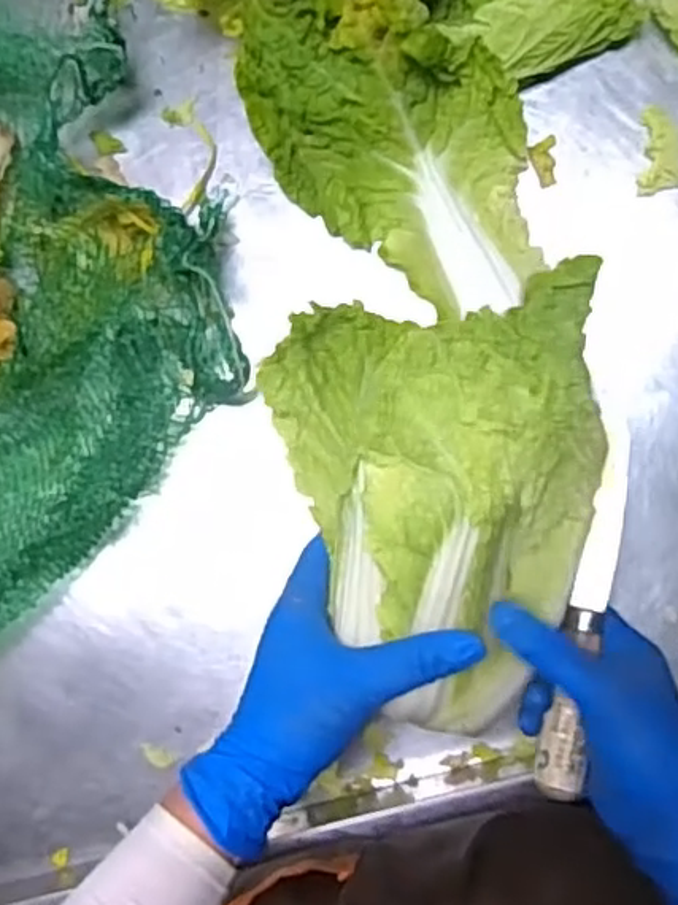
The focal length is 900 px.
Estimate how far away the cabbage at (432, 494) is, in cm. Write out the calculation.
Endpoints: (473, 312), (473, 733)
True size ≈ 22.6 cm
Size in the image = 733 - 312 = 421 px
Distance = focal length · true size / size in the image = 900 · 22.6 / 421 = 48.3 cm
